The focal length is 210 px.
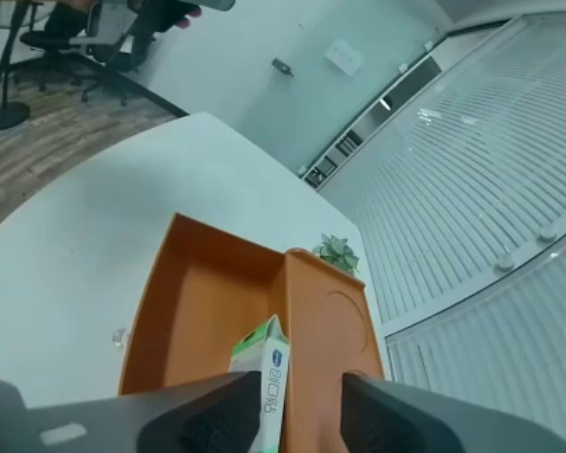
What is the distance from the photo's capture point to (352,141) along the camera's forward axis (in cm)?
257.2

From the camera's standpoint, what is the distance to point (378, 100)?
176.9 cm

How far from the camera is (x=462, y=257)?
0.354 meters

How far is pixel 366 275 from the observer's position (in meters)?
0.535

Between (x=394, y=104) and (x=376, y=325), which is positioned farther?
(x=394, y=104)

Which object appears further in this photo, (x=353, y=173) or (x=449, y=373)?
(x=353, y=173)

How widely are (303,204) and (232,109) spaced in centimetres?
191.6

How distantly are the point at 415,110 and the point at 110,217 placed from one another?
127.2cm

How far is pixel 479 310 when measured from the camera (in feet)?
0.856

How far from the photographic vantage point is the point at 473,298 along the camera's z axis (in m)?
0.279

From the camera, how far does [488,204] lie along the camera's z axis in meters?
0.361

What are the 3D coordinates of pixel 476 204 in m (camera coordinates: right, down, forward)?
(0.454, -0.074, 0.392)

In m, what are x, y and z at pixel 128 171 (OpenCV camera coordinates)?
(-0.225, -0.088, 0.279)

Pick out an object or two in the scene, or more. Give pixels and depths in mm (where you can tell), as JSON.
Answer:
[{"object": "upright lid", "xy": [319, 335]}, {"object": "open orange box", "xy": [195, 310], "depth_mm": 207}]

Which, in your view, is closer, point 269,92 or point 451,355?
point 451,355

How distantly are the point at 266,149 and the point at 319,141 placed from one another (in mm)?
552

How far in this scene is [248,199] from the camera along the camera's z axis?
1.399 feet

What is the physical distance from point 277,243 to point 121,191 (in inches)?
10.35
